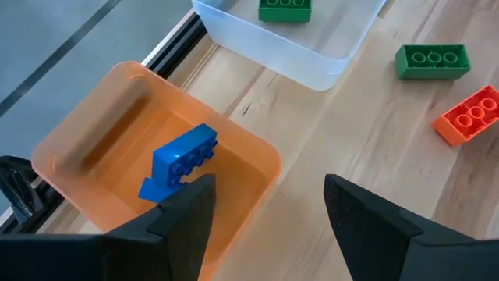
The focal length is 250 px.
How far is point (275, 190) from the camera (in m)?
0.252
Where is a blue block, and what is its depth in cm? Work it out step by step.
Position in the image: (181, 159)
Opposite edges: (153, 179), (212, 129)
Size in pixels = √((212 − 153)² + (179 − 129)²) = 77 px
Actual size ≈ 7.0 cm
Depth = focal length × actual size / size in pixels = 250 × 7.0 / 77 = 22.7 cm
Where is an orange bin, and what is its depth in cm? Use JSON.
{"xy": [93, 148], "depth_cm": 26.7}
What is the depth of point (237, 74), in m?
0.301
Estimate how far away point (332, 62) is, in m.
0.227
